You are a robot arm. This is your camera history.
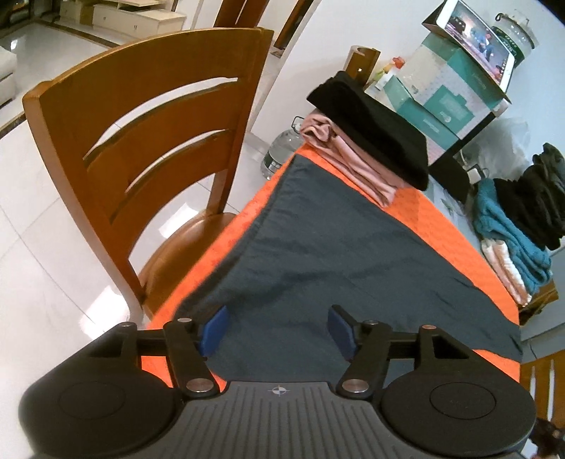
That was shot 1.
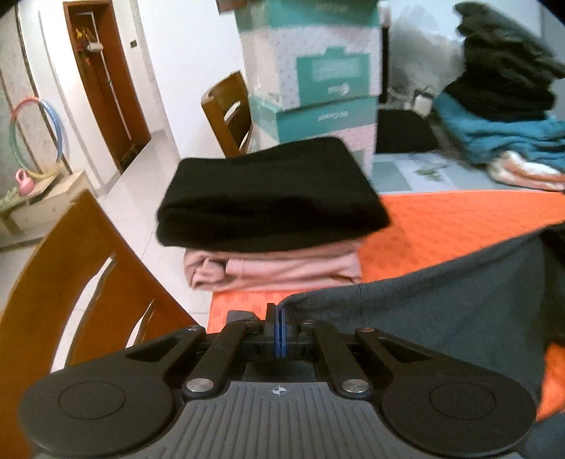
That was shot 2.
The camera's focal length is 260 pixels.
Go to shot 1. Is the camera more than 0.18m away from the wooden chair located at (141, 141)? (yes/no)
Yes

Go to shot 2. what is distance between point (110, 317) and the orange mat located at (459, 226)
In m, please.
0.538

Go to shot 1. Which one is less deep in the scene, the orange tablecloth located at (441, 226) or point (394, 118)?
point (394, 118)

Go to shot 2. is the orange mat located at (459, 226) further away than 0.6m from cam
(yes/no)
No

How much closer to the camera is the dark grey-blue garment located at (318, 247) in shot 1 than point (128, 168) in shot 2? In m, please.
2.212

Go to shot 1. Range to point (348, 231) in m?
0.328

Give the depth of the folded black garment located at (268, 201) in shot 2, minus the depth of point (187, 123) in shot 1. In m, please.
-0.162

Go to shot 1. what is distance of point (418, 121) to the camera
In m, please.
0.425

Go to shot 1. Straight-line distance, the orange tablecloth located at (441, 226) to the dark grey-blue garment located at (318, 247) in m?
0.376

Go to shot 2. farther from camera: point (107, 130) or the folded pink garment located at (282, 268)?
point (107, 130)

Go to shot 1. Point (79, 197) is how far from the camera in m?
0.219

